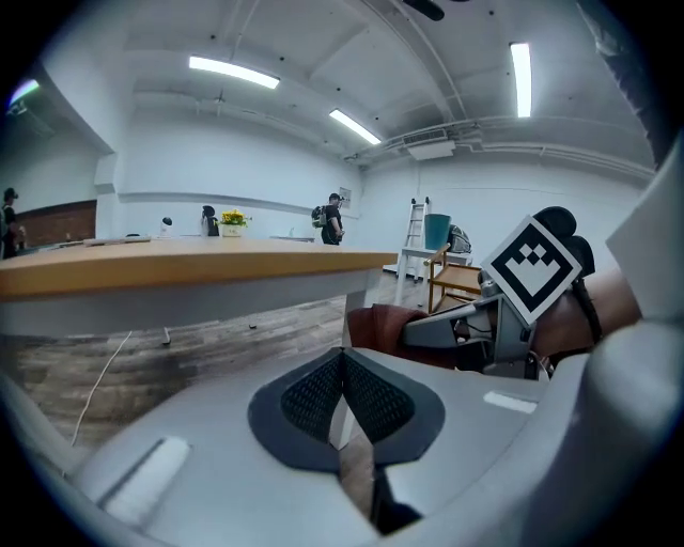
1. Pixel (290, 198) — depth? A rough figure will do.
11 ft.
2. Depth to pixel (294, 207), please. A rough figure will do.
11 ft.
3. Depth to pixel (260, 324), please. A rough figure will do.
4 ft.
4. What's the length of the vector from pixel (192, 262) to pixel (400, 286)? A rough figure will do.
5 ft.
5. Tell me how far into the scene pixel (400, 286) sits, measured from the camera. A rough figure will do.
5 ft.
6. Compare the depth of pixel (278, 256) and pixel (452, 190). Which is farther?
Pixel (452, 190).
